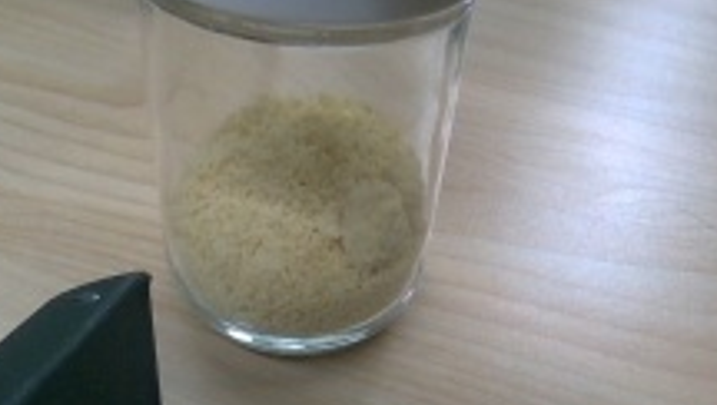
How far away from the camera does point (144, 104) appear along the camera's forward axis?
0.24m

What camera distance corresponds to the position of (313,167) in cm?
12.8

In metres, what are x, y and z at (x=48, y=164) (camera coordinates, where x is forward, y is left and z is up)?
(0.213, 0.089, 0.011)

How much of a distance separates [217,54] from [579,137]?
0.541 feet

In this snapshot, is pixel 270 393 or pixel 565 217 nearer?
pixel 270 393

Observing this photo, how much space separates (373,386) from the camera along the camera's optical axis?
15.9 cm

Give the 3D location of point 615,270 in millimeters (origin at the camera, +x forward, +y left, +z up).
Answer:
(197, -72, -19)

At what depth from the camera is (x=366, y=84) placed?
11.7 centimetres

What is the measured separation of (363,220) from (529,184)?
0.10 m

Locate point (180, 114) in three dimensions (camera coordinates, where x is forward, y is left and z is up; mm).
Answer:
(130, 31, 15)

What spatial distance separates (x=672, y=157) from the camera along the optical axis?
0.25m

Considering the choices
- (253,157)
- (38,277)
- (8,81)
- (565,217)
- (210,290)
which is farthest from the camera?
(8,81)

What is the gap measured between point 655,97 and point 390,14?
0.20m

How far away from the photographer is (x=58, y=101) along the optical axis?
239 mm

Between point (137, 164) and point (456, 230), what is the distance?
0.10 m

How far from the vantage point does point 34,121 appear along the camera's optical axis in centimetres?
22.9

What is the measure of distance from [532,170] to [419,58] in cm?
12.2

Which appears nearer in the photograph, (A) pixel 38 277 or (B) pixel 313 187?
(B) pixel 313 187

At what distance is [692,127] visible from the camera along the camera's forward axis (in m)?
0.26

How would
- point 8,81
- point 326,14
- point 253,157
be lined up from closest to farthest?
point 326,14, point 253,157, point 8,81

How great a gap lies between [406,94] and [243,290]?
0.181ft

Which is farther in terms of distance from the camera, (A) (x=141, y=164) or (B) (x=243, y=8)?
(A) (x=141, y=164)

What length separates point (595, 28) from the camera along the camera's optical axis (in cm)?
32.6
